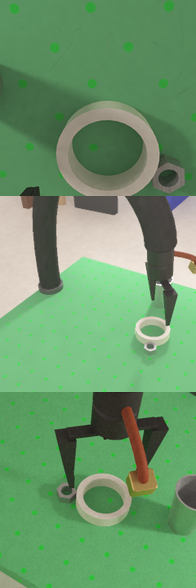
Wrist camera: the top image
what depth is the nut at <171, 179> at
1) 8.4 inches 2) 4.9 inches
1

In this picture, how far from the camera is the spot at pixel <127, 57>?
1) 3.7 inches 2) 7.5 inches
2

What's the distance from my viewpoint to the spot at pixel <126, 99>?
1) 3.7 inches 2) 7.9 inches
2

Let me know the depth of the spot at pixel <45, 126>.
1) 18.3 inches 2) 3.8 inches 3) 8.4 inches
3

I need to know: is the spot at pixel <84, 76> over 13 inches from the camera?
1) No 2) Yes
1

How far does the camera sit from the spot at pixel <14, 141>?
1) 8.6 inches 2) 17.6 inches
1

